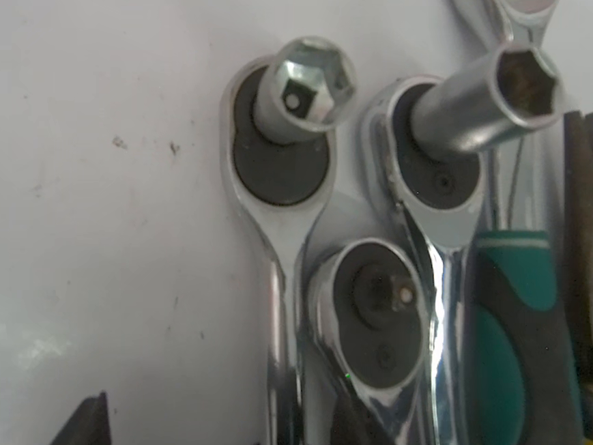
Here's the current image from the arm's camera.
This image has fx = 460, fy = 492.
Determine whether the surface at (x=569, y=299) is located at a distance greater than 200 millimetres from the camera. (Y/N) N
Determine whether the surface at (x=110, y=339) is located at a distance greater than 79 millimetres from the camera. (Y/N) Y
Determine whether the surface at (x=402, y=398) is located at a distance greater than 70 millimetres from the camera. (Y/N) Y
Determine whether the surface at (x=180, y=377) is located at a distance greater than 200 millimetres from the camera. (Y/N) N
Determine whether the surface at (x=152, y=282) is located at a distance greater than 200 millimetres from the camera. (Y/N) N
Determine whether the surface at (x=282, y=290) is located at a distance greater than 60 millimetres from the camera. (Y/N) Y
